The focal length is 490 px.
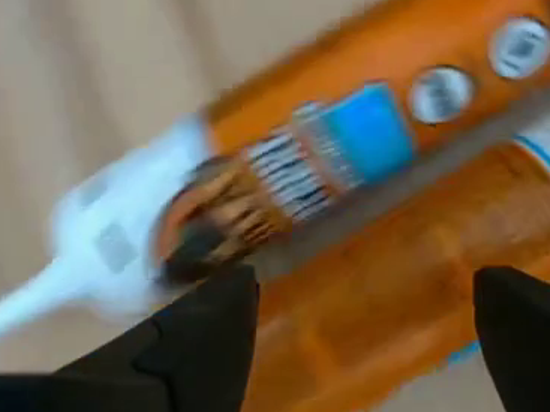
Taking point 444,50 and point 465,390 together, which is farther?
point 465,390

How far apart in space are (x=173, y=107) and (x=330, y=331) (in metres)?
0.106

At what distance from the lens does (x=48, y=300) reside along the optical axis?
0.535ft

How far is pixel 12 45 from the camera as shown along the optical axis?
0.666 feet

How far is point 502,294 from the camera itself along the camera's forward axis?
0.086 m

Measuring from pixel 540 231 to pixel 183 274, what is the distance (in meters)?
0.100

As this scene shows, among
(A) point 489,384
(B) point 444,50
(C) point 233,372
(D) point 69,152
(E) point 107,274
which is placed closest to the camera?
(C) point 233,372

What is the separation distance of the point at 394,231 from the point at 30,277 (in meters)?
0.151

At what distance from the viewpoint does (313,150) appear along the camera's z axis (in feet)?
0.425

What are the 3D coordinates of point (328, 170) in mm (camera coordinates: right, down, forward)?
(15, -10, 132)

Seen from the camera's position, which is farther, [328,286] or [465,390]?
[465,390]

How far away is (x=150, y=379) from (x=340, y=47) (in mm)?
100

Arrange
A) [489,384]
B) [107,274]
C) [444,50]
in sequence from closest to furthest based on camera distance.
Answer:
[444,50], [107,274], [489,384]

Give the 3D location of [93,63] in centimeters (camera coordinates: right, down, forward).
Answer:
(-7.1, -5.6, 19.5)

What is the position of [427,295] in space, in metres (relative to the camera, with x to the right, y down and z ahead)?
(0.040, 0.024, 0.125)

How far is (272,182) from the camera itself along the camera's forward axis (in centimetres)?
13.3

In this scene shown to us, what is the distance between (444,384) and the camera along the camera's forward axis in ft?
0.552

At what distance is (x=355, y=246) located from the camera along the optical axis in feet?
0.456

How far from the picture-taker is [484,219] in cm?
12.2

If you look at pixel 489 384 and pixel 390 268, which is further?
pixel 489 384

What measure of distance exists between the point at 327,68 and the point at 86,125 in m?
0.111

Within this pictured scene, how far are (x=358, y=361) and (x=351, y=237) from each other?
0.036 m

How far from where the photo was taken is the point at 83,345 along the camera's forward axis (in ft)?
0.655
